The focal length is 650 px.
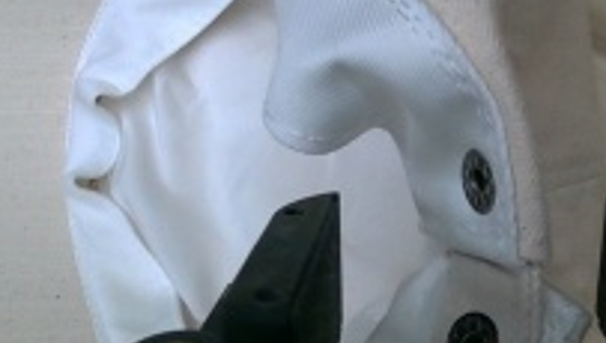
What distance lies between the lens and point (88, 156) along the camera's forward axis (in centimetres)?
23.9

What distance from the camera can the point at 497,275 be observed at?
73mm

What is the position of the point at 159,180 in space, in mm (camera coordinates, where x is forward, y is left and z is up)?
(242, 49, -4)

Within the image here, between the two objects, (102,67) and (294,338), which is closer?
(294,338)

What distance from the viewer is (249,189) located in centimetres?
22.6

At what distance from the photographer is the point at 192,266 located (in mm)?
236

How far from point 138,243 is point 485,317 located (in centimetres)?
17.9

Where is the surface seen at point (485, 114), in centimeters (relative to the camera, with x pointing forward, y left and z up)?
(7.0, -2.0, 0.6)

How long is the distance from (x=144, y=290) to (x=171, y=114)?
0.204 feet

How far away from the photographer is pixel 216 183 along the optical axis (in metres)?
0.232

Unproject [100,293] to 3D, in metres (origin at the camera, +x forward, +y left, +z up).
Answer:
(0.242, 0.070, -0.044)

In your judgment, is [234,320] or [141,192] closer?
[234,320]

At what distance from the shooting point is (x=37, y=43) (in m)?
0.244

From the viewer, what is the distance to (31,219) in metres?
0.262

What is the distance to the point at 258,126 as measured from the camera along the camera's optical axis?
225mm

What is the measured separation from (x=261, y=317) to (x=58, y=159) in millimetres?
205

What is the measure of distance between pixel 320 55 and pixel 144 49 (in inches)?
6.36

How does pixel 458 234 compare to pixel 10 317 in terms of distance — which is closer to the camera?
pixel 458 234

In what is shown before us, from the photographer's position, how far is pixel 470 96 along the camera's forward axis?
71 millimetres

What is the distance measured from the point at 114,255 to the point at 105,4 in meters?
0.085

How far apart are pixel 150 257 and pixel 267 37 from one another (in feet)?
0.284
